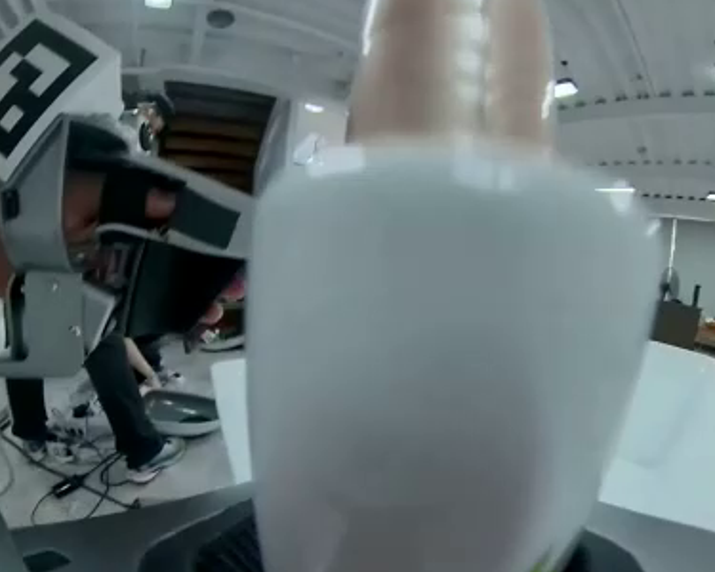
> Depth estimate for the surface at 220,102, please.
approximately 3194 millimetres
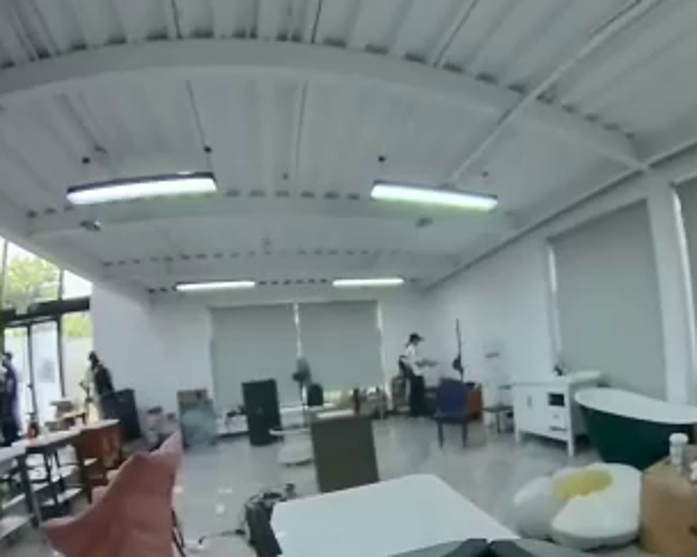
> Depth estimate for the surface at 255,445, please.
approximately 5191 millimetres
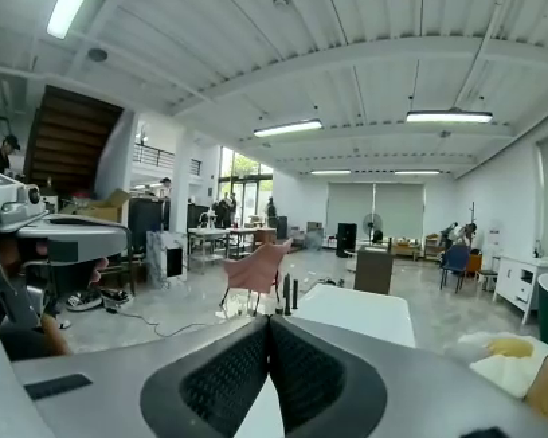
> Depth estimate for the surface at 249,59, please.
approximately 2003 millimetres
